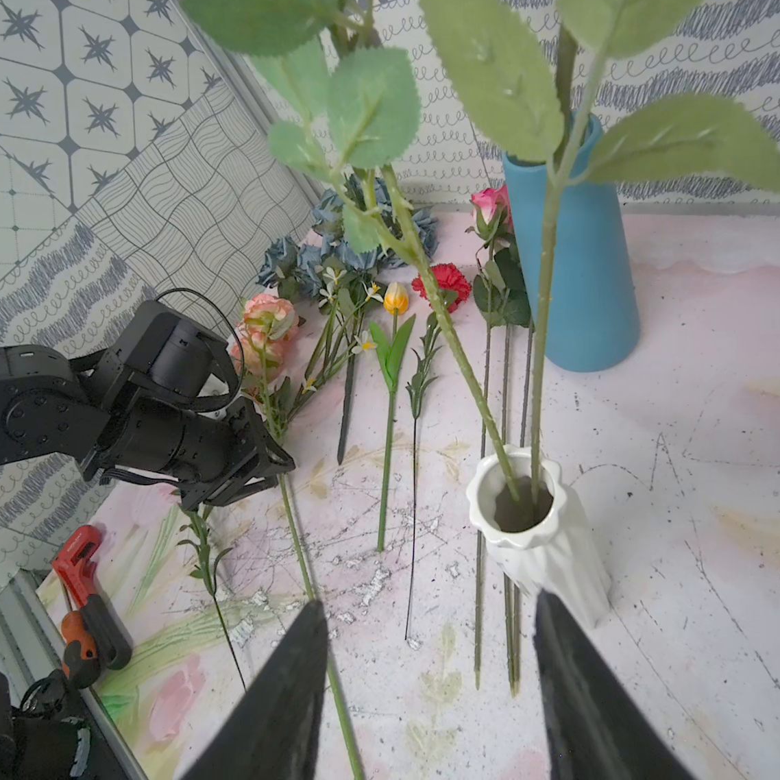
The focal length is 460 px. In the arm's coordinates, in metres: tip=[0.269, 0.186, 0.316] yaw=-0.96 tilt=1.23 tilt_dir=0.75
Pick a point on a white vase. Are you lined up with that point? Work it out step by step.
White vase: at (542, 548)
Spot straight below the gripper: (598, 754)
Error right in the image ≈ 0.008 m (as if seen from straight overhead; perspective puts the point's pixel left of the landing spot)
Error up in the image ≈ 0.063 m
Image right, in the arm's axes = (cos(yaw), sin(yaw)) = (cos(-0.96), sin(-0.96)) = (0.574, -0.819)
Image up, in the arm's axes = (-sin(yaw), cos(yaw)) = (0.819, 0.574)
Move = error right × image right + error up × image up = 0.008 × (0.574, -0.819) + 0.063 × (0.819, 0.574) = (0.056, 0.030) m
New position = tip + move = (0.269, 0.186) + (0.056, 0.030) = (0.325, 0.216) m
Length of the move = √(0.056² + 0.030²) = 0.064 m
Lined up (within 0.02 m)? 0.064 ≥ 0.02, so no
